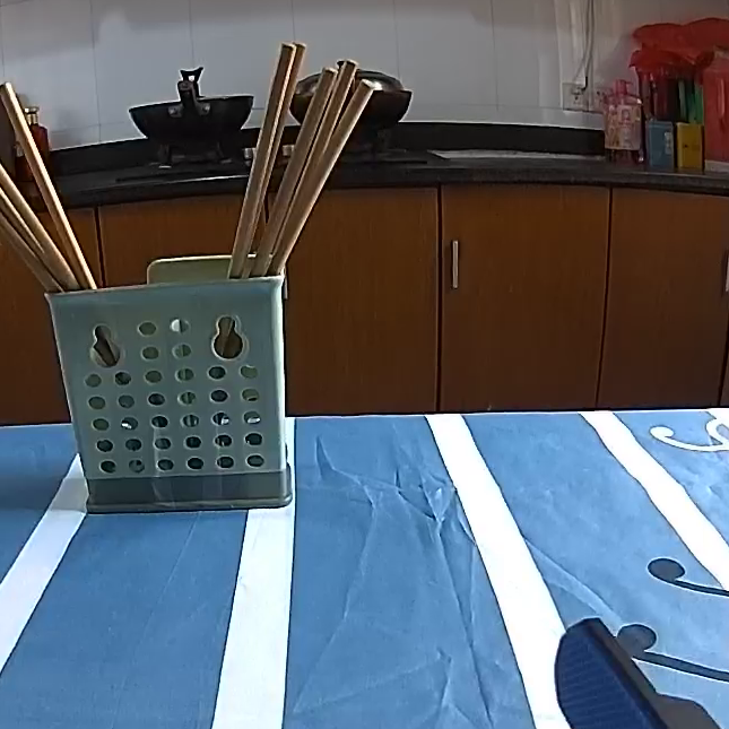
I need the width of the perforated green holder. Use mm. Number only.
131
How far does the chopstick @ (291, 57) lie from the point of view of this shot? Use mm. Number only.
300
